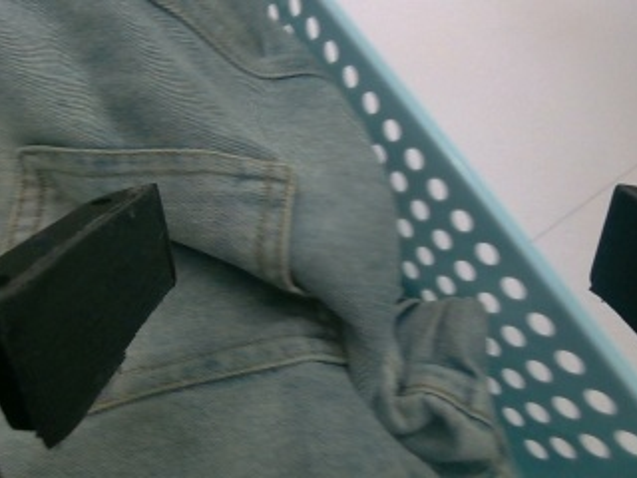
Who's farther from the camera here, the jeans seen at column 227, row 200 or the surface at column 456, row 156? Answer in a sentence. That's the surface at column 456, row 156.
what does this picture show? a piece of blue denim clothing lying in a teal plastic basket, with dark gripper fingers at the edges.
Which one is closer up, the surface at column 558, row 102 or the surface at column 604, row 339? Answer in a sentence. It's the surface at column 604, row 339.
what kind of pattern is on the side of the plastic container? rows of small round holes
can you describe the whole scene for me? a crumpled, faded blue denim garment with visible stitching sits in a teal plastic basket with holes in its side. two dark gripper fingers poke in from the left and right edges. outside the basket there's a pale, whitish surface with a thin line across it.
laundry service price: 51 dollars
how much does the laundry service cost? the laundry service costs 51 dollars.
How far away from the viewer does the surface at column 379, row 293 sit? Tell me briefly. Close to 5.6 in.
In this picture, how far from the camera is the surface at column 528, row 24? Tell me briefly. 13.3 in.
